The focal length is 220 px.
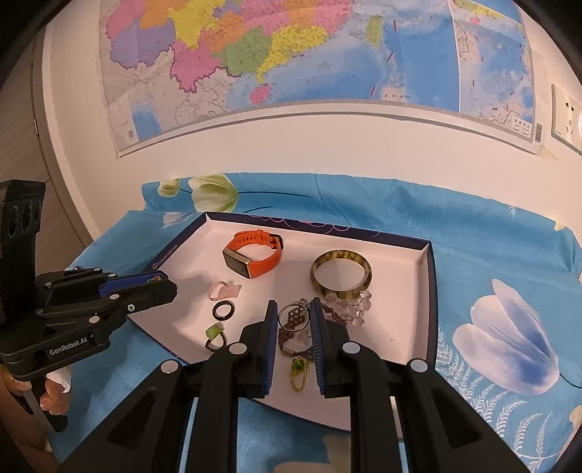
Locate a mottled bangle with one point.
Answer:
[342,276]

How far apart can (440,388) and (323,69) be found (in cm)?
32.7

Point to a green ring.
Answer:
[215, 334]

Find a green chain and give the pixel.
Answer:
(298, 374)

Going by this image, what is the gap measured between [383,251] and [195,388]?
0.710 ft

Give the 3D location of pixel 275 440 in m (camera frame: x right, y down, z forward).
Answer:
(-0.011, 0.131, 0.113)

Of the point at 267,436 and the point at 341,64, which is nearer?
the point at 267,436

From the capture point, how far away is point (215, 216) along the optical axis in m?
0.307

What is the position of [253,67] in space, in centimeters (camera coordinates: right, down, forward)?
(-5.7, -26.8, 23.9)

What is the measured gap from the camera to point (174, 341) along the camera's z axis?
182 mm

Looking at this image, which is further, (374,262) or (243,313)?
(374,262)

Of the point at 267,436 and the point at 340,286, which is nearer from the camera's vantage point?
the point at 267,436

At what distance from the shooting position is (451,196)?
0.246m

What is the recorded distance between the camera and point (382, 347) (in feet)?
0.518

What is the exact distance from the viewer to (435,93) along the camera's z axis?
0.595 ft

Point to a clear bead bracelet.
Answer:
[354,307]

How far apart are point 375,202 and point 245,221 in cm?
17.9

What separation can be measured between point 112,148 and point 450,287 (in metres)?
0.831

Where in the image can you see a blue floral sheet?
(490, 254)

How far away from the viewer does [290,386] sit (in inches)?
5.71

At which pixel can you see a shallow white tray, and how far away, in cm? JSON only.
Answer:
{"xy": [429, 276], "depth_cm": 17.7}

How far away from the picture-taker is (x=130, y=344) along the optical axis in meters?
0.180

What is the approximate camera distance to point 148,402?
49 millimetres
